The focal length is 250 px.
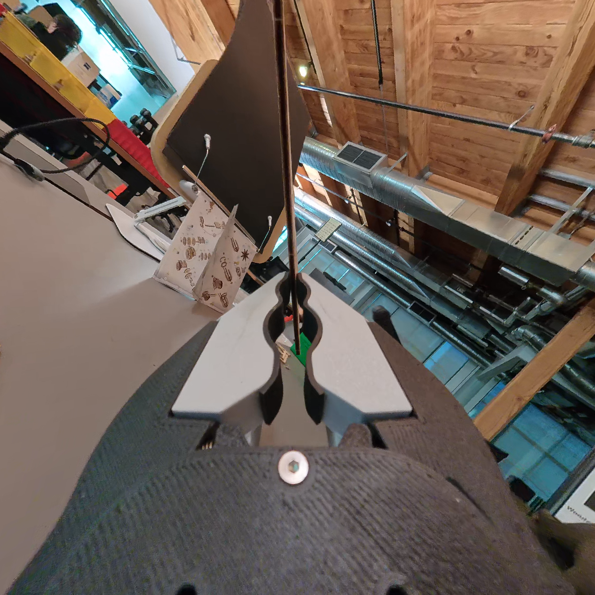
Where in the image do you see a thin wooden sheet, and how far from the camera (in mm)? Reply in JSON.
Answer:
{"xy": [287, 180], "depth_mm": 104}

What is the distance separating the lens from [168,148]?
1.215ft

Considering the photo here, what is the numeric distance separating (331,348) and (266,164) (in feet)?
1.866

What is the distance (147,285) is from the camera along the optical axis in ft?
1.116

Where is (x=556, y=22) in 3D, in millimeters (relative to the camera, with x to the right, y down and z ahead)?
(1777, -1890, 1715)

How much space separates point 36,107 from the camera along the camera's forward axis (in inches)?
49.69

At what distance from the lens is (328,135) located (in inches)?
169.90

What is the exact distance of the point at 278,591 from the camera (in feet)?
0.120

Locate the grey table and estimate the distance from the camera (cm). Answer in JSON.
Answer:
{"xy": [64, 289], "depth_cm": 20.9}

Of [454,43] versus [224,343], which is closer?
[224,343]

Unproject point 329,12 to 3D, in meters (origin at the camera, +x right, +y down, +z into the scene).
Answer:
(0.355, -3.155, 2.761)

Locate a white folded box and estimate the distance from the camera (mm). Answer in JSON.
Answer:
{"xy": [206, 261], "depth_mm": 443}

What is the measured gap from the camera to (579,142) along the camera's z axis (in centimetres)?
163.0

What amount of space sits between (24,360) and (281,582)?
0.181 m

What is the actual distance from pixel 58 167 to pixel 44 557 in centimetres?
61.3

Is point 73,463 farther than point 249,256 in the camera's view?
No

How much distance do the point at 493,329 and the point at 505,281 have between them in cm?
128.4

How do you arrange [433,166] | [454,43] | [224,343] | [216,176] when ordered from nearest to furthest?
[224,343], [216,176], [454,43], [433,166]

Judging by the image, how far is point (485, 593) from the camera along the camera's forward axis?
0.037m

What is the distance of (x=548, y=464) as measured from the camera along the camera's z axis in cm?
473.4
